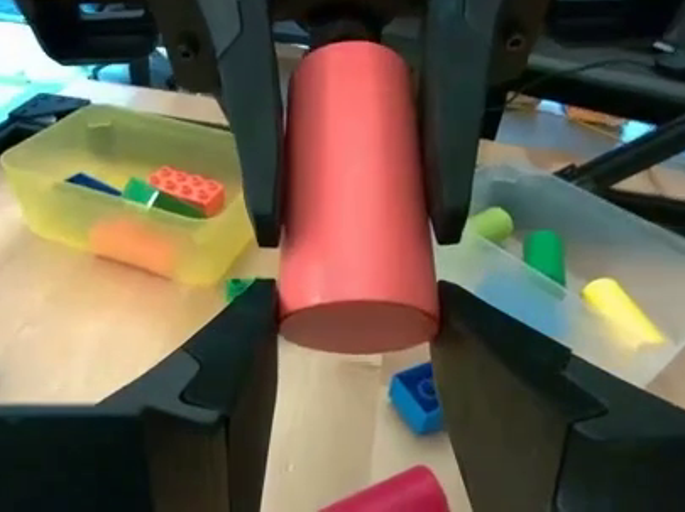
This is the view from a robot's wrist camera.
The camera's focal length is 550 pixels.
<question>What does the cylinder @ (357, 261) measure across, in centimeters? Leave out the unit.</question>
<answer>2.5</answer>
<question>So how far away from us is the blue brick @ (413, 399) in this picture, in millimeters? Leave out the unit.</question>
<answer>308</answer>
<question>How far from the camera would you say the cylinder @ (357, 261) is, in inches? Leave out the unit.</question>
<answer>3.5</answer>
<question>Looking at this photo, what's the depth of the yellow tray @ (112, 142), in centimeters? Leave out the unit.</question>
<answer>51.4</answer>
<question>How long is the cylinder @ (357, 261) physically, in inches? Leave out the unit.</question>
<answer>2.5</answer>
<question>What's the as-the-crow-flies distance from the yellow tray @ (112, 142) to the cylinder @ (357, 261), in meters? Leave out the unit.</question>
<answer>0.465</answer>
